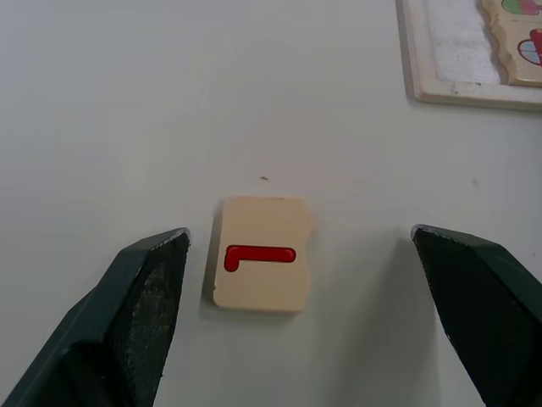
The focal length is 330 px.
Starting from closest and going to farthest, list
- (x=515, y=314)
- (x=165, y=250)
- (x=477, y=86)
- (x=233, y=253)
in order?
(x=515, y=314)
(x=165, y=250)
(x=233, y=253)
(x=477, y=86)

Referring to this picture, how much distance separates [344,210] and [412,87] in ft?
0.22

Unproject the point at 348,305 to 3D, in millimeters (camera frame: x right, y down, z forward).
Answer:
(23, 31, 100)

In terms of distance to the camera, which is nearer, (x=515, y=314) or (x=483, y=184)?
(x=515, y=314)

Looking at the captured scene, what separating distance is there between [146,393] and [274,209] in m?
0.06

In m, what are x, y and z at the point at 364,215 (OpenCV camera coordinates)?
(0.032, 0.004, 0.113)

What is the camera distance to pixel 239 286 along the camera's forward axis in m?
0.10

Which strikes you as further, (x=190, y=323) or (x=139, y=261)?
(x=190, y=323)

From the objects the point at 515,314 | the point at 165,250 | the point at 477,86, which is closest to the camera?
the point at 515,314

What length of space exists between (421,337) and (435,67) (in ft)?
0.36

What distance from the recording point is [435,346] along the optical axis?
0.312 ft

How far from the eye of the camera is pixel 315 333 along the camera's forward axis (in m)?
0.10

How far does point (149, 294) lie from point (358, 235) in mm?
68

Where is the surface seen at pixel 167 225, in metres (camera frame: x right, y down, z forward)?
(-0.035, 0.008, 0.112)

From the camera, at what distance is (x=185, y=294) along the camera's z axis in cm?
10.2

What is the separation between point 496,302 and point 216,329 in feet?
0.23

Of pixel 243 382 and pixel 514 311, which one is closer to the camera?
pixel 514 311

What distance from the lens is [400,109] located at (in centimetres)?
13.4

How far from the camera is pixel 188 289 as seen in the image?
0.10 meters

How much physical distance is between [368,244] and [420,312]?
0.99 inches

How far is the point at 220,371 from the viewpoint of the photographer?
9.2cm

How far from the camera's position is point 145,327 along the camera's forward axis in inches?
2.65

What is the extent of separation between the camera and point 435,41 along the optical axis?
0.15 metres
